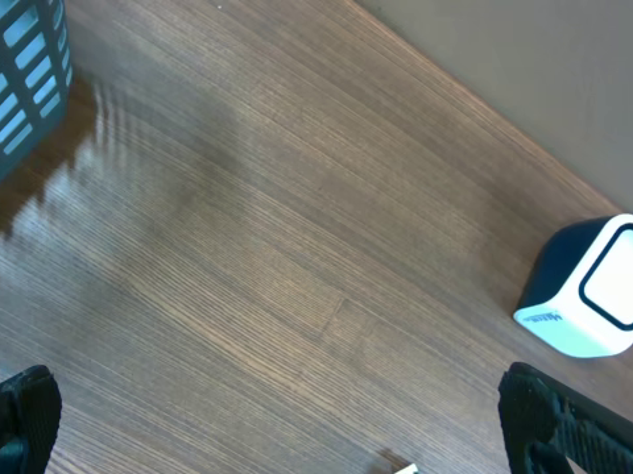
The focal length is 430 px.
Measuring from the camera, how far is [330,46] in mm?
450

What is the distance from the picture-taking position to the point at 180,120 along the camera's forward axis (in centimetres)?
38.0

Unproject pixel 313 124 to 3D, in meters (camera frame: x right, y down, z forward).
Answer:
(-0.004, -0.111, 0.423)

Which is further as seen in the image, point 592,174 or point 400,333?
point 592,174

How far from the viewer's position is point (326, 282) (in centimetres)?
39.2

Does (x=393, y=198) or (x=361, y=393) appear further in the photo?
(x=393, y=198)

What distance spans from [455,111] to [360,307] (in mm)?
249

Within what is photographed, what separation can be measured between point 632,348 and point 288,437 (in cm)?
39.6

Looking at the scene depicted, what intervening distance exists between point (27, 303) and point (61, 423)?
9.4 centimetres

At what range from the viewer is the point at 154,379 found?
328 mm

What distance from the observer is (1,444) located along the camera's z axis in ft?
0.23

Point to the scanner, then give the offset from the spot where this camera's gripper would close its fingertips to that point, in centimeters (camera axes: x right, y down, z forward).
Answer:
(600, 286), offset (26.2, 1.0, 30.6)

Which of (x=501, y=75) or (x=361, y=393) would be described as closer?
(x=361, y=393)

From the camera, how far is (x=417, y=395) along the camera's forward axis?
0.40m

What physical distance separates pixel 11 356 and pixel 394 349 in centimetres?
31.6

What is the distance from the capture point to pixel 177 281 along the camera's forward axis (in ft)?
1.15

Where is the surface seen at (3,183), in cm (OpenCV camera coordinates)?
(-25.0, -4.3, 32.0)

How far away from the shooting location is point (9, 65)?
22.4 centimetres
